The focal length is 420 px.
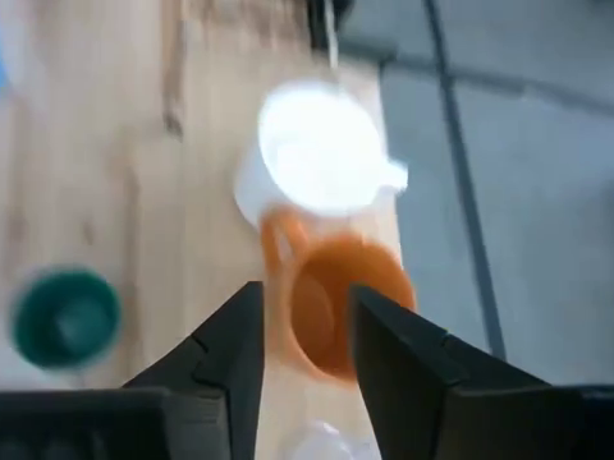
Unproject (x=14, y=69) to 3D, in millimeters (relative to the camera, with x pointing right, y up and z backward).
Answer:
(-316, 173, -422)

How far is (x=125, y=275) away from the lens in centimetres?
42.0

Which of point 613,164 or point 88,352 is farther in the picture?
point 613,164

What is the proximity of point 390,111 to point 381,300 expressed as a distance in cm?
176.9

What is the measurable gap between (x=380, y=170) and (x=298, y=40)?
1.268ft

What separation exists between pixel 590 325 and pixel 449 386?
7.392 ft

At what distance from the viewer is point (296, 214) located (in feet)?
0.86

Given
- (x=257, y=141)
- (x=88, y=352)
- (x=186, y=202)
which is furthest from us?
(x=88, y=352)

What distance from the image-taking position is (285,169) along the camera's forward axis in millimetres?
255

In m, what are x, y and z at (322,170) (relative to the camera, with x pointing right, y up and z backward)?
(0.010, 0.038, -0.267)

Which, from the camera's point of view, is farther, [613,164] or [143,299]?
[613,164]

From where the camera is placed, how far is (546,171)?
6.774 ft

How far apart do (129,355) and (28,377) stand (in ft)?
0.29

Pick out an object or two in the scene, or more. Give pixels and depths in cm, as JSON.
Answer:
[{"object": "orange mug", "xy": [335, 300], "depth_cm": 29.6}]

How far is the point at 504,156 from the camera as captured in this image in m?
1.97

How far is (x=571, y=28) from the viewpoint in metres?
2.46

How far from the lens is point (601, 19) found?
2.61 m

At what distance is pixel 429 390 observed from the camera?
0.220ft
